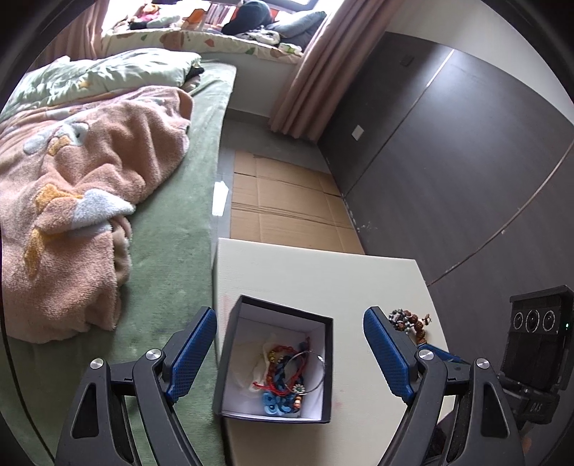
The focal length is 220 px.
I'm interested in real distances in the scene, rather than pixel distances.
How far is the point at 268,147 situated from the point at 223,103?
31.89 inches

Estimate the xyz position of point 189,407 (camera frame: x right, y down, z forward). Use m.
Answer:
(-0.098, 0.157, 0.162)

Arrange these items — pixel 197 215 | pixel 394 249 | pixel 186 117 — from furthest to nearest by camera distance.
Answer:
pixel 394 249 → pixel 186 117 → pixel 197 215

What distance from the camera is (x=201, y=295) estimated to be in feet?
0.802

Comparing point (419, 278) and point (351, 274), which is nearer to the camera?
point (351, 274)

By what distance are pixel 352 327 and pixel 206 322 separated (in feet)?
0.839

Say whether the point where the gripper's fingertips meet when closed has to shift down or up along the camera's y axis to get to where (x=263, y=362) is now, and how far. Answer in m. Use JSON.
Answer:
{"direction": "down", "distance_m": 0.087}

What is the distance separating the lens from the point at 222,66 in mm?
900

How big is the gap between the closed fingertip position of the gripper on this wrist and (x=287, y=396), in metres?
0.138

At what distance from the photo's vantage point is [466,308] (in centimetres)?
57.0

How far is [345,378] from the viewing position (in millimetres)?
249

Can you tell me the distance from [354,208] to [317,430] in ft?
3.886

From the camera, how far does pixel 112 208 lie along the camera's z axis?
0.632 feet

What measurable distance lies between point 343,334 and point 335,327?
0.61 inches

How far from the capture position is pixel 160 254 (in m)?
0.245

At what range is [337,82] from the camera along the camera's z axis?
3.895 feet

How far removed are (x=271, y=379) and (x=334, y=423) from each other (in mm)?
107

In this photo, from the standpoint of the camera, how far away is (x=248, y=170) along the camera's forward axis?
114.7 cm

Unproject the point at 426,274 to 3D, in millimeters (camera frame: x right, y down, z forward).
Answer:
(555, 102, 760)

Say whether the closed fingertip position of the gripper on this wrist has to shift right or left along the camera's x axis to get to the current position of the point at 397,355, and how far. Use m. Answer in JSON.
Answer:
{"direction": "right", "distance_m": 0.044}

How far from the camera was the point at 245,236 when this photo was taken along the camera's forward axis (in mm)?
888

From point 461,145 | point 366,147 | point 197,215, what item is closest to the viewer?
point 197,215

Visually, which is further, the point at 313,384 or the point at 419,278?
the point at 419,278

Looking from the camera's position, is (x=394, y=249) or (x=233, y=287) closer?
(x=233, y=287)

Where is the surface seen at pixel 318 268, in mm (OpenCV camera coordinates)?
(46, 30, 340)

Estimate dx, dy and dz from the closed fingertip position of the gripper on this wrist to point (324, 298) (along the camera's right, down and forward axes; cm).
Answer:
(5.2, 3.6, 18.2)

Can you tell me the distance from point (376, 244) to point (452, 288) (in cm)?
47.2
